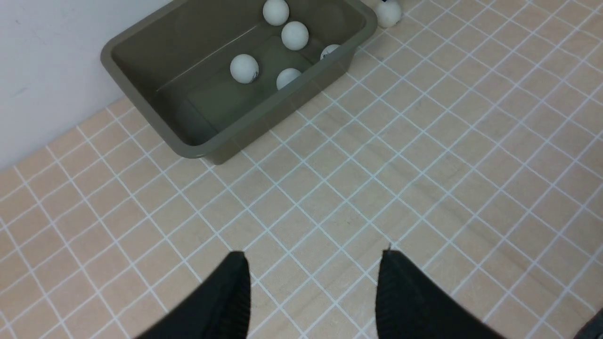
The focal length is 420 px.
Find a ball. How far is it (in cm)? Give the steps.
Pixel: (294, 34)
Opposite edges: (295, 21), (295, 50)
Span in pixels = 50 − 21 = 29 px
Real span ≈ 4.0 cm
Depth = focal length × real span ÷ span in pixels = 420 × 4.0 ÷ 29 = 57.9 cm
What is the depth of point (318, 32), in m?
0.631
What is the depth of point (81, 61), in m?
0.555
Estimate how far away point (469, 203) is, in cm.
51.0
